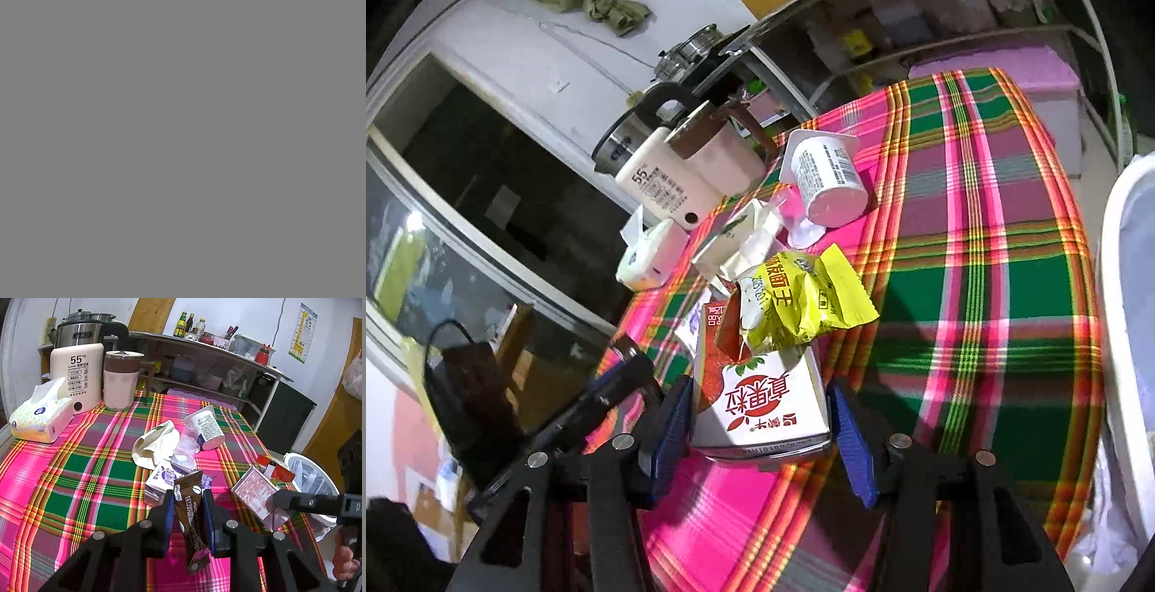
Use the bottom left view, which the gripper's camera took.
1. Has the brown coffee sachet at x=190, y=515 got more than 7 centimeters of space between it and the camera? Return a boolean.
true
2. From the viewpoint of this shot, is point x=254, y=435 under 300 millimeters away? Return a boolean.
false
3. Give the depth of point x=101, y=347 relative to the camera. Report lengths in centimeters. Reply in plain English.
Point x=101, y=347 is at a depth of 27.5 centimeters.
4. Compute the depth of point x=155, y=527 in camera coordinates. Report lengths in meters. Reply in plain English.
From where the picture was taken, point x=155, y=527 is about 0.077 meters away.
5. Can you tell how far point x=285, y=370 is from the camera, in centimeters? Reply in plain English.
From the viewpoint of this photo, point x=285, y=370 is 113.1 centimeters away.
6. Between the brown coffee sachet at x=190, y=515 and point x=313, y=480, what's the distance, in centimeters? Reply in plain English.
Point x=313, y=480 lies at a distance from the brown coffee sachet at x=190, y=515 of about 48.9 centimeters.
